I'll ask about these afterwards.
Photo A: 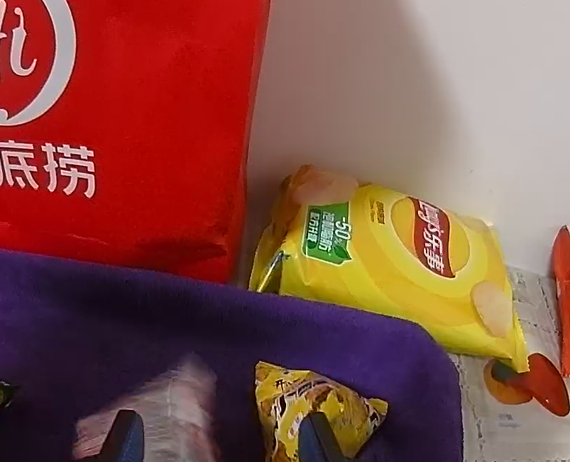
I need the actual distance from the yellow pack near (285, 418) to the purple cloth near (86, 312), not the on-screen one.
Approx. 4.9 inches

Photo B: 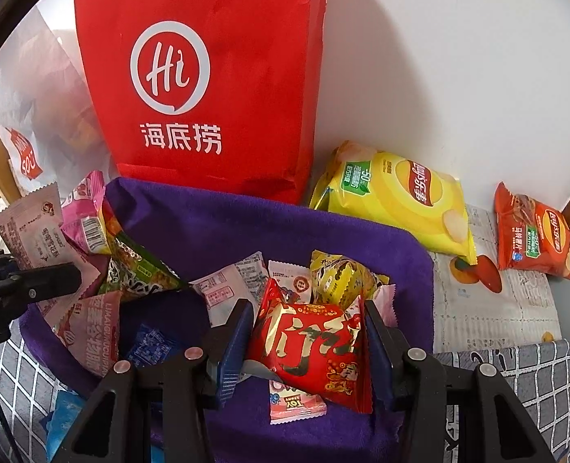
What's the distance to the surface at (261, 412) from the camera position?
Approx. 5.3 inches

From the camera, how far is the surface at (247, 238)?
Approx. 8.9 inches

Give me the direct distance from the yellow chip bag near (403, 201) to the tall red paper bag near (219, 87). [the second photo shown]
Approx. 7.5 inches

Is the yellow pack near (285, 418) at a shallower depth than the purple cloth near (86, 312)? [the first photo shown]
Yes

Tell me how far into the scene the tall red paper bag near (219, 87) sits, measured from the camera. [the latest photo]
Approx. 6.1 inches

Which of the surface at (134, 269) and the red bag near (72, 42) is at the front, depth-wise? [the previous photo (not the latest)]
The red bag near (72, 42)

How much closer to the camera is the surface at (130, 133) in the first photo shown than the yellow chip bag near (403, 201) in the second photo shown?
2.0 inches

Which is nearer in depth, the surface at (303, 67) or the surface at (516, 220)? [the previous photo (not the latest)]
The surface at (303, 67)

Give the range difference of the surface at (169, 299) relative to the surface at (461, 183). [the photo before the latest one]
Approx. -3.9 inches

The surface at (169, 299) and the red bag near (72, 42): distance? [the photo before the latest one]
Approx. 5.2 inches

